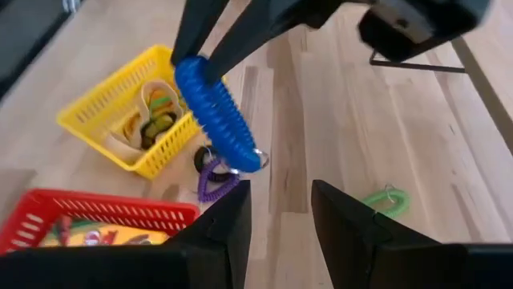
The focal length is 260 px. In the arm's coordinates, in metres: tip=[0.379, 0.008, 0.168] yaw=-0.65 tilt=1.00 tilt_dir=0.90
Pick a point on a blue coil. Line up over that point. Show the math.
Blue coil: at (209, 100)
Where the gripper would land: (268, 272)
Error right in the picture ~ -0.031 m
Error up in the picture ~ 0.022 m
Picture right, in the arm's axes = (cos(yaw), sin(yaw)) = (cos(-0.65), sin(-0.65)) = (0.796, -0.605)
Picture up, in the arm's axes = (-sin(yaw), cos(yaw)) = (0.605, 0.796)
Move = error right * picture right + error up * picture up = -0.031 * (0.796, -0.605) + 0.022 * (0.605, 0.796) = (-0.011, 0.036) m
New position = tip + move = (0.379, 0.008) + (-0.011, 0.036) = (0.368, 0.044) m
Length of the move = sqrt((-0.011)**2 + 0.036**2) = 0.038 m
Lined up before moving (within 0.02 m)? 0.038 >= 0.02, so no
